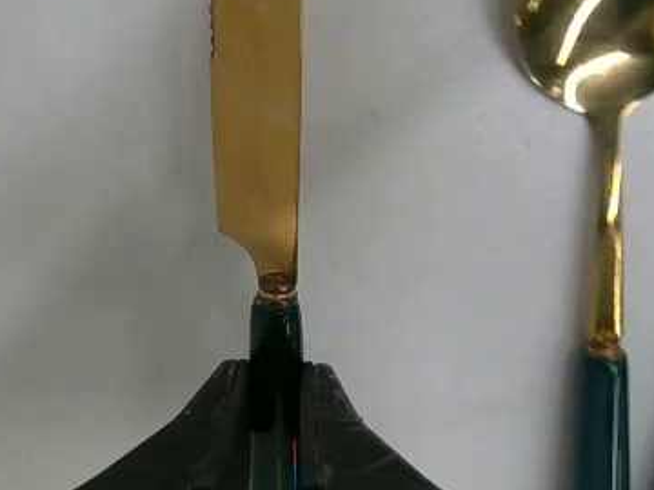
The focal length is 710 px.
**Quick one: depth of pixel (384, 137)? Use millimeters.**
146

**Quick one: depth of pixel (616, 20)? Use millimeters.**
125

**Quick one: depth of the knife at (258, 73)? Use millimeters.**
114

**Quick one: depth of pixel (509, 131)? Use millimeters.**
146

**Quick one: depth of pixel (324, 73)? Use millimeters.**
140

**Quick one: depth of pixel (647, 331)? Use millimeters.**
170

